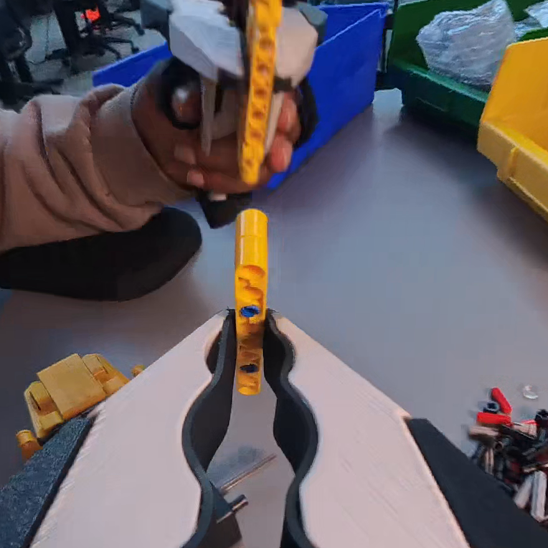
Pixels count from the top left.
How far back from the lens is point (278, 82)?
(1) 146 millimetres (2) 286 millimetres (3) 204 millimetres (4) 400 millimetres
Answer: (3)
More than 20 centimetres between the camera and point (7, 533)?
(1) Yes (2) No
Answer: (2)
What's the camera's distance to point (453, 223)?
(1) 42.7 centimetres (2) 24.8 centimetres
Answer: (1)
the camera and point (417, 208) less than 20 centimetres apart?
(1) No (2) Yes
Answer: (1)
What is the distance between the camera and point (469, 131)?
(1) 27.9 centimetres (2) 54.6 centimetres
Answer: (2)
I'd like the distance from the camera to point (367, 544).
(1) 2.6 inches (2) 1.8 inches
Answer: (1)
